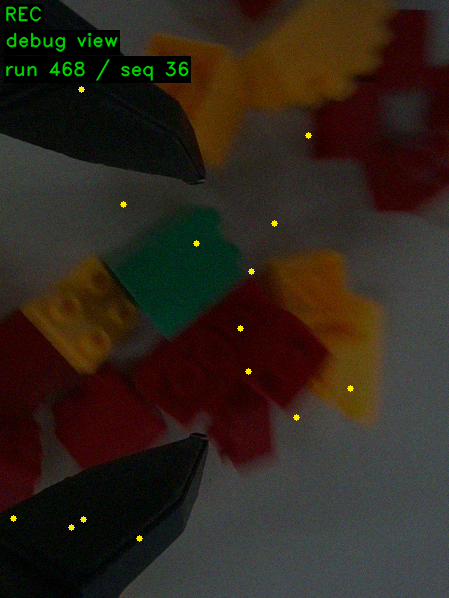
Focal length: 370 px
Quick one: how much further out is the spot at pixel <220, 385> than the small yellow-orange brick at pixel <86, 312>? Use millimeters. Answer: 21 millimetres
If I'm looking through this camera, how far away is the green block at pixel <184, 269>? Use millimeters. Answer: 128 millimetres
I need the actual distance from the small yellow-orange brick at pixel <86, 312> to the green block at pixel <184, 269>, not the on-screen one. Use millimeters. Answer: 37 millimetres
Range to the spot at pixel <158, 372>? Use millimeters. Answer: 139 millimetres
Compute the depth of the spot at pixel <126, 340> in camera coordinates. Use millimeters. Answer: 151 millimetres
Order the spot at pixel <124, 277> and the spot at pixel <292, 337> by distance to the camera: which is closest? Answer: The spot at pixel <124, 277>
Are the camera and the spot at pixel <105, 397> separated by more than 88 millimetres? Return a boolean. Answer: True
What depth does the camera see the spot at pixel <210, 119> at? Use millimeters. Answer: 123 millimetres
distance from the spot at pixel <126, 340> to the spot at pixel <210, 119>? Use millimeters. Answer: 90 millimetres
